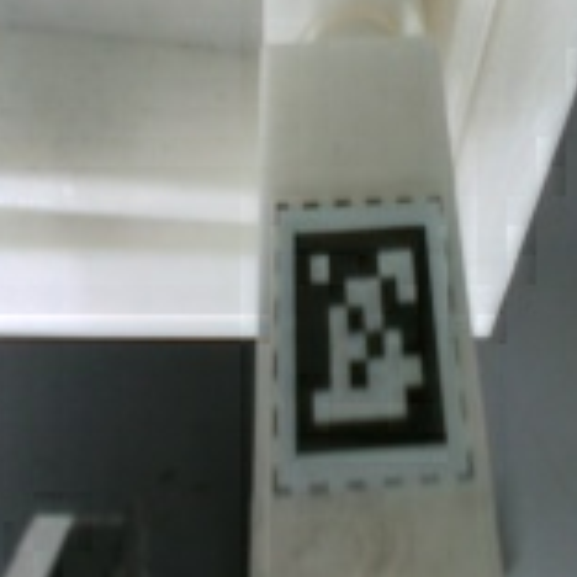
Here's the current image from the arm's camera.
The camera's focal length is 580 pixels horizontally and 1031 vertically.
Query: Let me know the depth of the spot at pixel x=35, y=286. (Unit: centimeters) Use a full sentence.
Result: The camera is separated from the spot at pixel x=35, y=286 by 14.0 centimeters.
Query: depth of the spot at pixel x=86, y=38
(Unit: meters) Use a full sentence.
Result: The spot at pixel x=86, y=38 has a depth from the camera of 0.143 meters.
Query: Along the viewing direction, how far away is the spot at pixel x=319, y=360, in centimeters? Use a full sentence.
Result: The camera is separated from the spot at pixel x=319, y=360 by 8.2 centimeters.
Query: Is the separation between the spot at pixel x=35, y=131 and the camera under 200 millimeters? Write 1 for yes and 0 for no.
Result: 1
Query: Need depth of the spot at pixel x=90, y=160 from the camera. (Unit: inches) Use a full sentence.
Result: The camera sees the spot at pixel x=90, y=160 at a depth of 5.1 inches.
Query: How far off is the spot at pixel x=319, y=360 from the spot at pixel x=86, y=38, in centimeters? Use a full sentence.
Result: The real-world distance between the spot at pixel x=86, y=38 and the spot at pixel x=319, y=360 is approximately 8.9 centimeters.
